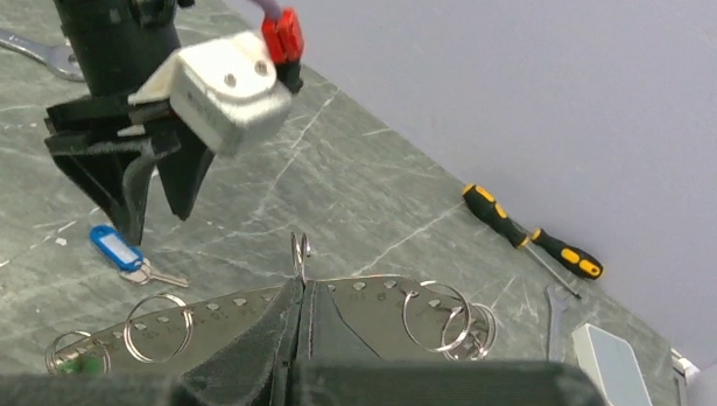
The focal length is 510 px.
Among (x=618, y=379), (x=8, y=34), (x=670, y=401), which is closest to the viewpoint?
(x=8, y=34)

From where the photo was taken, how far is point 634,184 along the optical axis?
63.1cm

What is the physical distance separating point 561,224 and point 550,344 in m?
0.19

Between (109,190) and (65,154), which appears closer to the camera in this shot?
(65,154)

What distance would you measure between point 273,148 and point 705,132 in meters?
0.47

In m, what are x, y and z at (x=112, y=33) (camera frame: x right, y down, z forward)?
(-0.128, -0.088, 0.257)

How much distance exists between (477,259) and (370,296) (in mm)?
462

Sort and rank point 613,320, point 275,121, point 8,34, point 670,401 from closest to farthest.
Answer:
point 275,121, point 8,34, point 670,401, point 613,320

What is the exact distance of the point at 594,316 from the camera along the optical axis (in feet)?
2.11

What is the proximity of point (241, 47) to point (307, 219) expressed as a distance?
291 mm

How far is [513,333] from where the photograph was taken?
0.55m

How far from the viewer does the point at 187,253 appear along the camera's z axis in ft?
1.35

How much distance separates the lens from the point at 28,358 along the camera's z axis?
11.84 inches

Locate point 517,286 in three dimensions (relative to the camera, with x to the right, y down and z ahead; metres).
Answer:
(0.187, 0.100, 0.609)

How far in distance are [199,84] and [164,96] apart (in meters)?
0.03

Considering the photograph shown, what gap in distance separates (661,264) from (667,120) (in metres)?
0.19

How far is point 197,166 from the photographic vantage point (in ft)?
1.09

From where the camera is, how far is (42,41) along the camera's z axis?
0.50 meters

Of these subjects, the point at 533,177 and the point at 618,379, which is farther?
the point at 533,177

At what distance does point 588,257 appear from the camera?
0.68 metres

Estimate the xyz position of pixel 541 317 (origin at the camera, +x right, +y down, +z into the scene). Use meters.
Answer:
(0.211, 0.133, 0.592)

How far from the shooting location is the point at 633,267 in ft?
2.22
